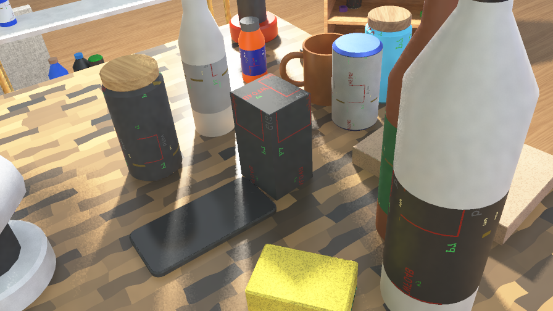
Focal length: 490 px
**From the camera, how far is the jar @ column 141, row 116 in inches? A rough figure will do. Digits only.**
22

**I'd like to know which is nearer the camera: the can @ column 356, row 81 or the spot at pixel column 329, row 39.**
can @ column 356, row 81

**In three-dimensional space, how far apart are the box @ column 273, row 134 and the jar @ column 141, row 116 in inches? A rough figure will do. Digits only.**
6

**What depth would a depth sensor at the camera report for the box @ column 273, row 134 in inches? A rough figure will do. Digits only.**
21

**Okay, the spot at pixel column 339, row 221 versus the spot at pixel column 203, row 142: which one's closer to the camera?**
spot at pixel column 339, row 221

**Depth estimate for the spot at pixel column 532, row 49, please. (Unit: inches) A rough figure will do. Digits only.**
101

**distance from camera to the phone @ column 200, row 226 in inches? A rough figure will do. Digits only.**
22

**Distance of the spot at pixel column 129, row 244 from camera < 50 in? (yes/no)**
yes

